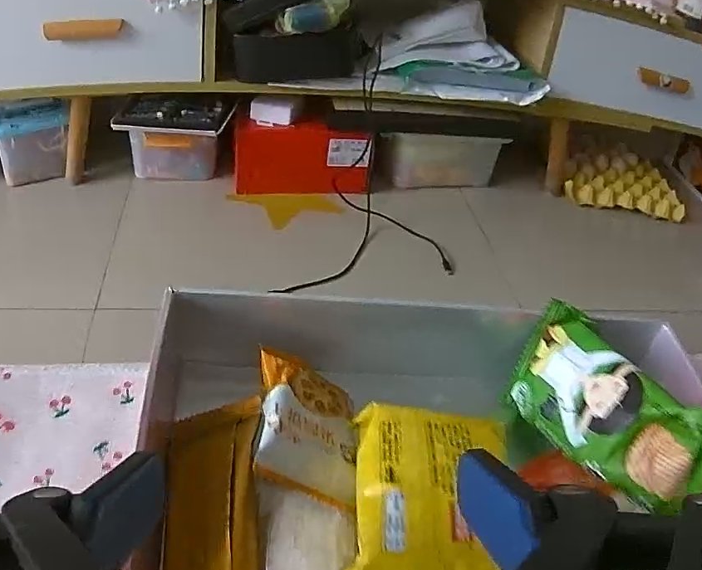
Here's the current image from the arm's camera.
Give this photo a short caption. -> Snack packets in an open box
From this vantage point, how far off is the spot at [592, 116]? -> 39.8 inches.
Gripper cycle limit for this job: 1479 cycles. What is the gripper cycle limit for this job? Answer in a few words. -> 1479 cycles
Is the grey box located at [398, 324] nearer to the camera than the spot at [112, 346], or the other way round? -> Looks like the grey box located at [398, 324].
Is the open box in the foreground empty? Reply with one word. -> No
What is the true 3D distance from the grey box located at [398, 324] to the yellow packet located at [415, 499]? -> Somewhere around 3.9 inches.
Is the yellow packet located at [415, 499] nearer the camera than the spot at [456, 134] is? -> Yes
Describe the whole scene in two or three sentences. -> An open, light-coloured box holds several snack packets in yellow, orange, white and green, with dark gripper parts showing at the bottom of the view. Behind it is a tiled floor with a black cable lying on it. Further back, a low cabinet with white drawers has storage boxes, a red box and a yellow egg tray underneath.
